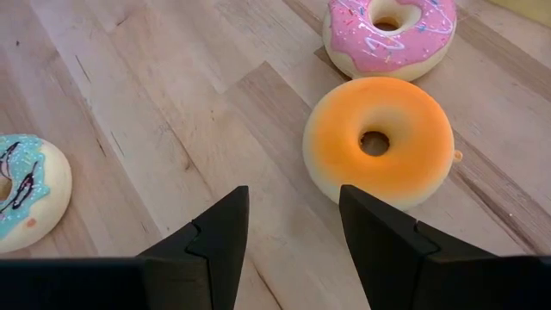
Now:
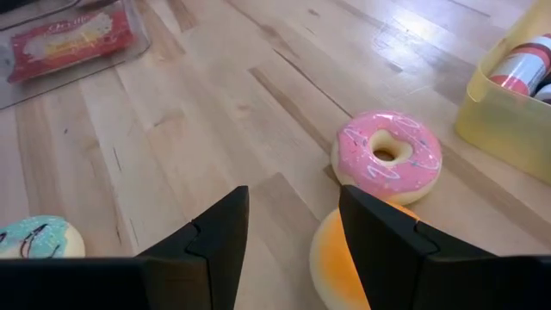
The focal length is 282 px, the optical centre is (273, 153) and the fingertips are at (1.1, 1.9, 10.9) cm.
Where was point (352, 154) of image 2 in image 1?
[347, 26]
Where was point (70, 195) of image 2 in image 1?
[41, 113]
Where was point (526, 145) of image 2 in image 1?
out of view
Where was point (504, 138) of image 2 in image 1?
out of view
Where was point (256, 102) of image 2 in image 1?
out of view
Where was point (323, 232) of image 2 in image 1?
[315, 119]
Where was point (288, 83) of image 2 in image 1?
out of view
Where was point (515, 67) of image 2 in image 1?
out of view
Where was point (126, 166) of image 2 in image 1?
[93, 74]
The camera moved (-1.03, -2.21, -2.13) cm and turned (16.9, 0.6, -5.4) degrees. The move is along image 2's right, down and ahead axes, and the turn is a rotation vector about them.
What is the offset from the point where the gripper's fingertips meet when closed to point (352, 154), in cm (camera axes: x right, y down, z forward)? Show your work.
Match in image 1: (347, 26)
Lens distortion: small
Corrected for the turn = (347, 26) rotated by (-16.9, -0.6, 5.4) degrees = (345, 123)
Parallax in y = 123 - 154 = -31 px
Pixels from centre = 123 - 153 = -30 px
Depth = (focal length * move down - pixels from centre * move ahead) / parallax = (282 * (-2.21) - (-30) * (-2.13)) / (-31) = (-623.22 - 63.9) / (-31) = -687.12 / (-31) = 22.2 cm
Right of the camera = (x - centre x) * depth / focal length = (352 - 273) * 22.2 / 282 = 6.2 cm
Down from the camera = (y - centre y) * depth / focal length = (154 - 153) * 22.2 / 282 = 0.1 cm
From the fingertips = (right, down, depth) - fingertips = (6.2, 0.1, 22.2) - (1.1, 1.9, 10.9) = (5.1, -1.8, 11.3) cm
Between the fingers? no
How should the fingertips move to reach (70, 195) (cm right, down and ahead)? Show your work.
Match in image 1: (41, 113)
Lens distortion: small
Corrected for the turn = (41, 113) rotated by (-16.9, -0.6, 5.4) degrees = (39, 175)
Parallax in x = 39 - 70 = -31 px
Pixels from centre = 39 - 273 = -234 px
Depth = (focal length * move right - pixels from centre * move ahead) / parallax = (282 * (-1.03) - (-234) * (-2.13)) / (-31) = (-290.46 - 498.42) / (-31) = -788.88 / (-31) = 25.4 cm
Right of the camera: about -18.6 cm
Down from the camera: about 3.9 cm
From the fingertips = (right, down, depth) - fingertips = (-18.6, 3.9, 25.4) - (1.1, 1.9, 10.9) = (-19.7, 2.0, 14.5) cm
Between the fingers? no
